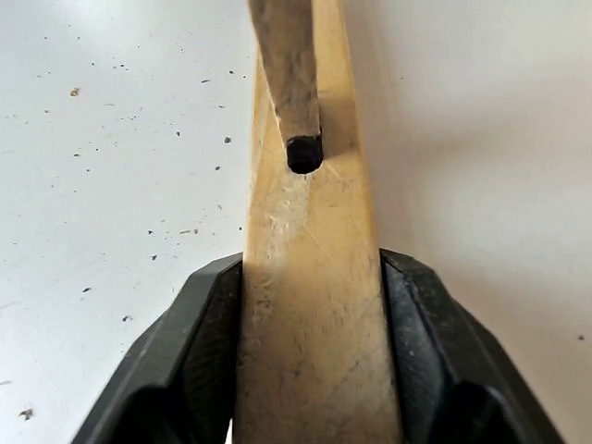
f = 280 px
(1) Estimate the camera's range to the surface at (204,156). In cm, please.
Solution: 12.9 cm
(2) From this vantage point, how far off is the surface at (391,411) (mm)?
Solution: 66 mm
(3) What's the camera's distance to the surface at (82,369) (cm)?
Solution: 9.6 cm
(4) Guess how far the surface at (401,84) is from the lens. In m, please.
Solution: 0.133 m
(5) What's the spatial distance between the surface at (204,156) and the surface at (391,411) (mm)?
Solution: 120 mm
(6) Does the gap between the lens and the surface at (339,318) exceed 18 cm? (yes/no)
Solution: no
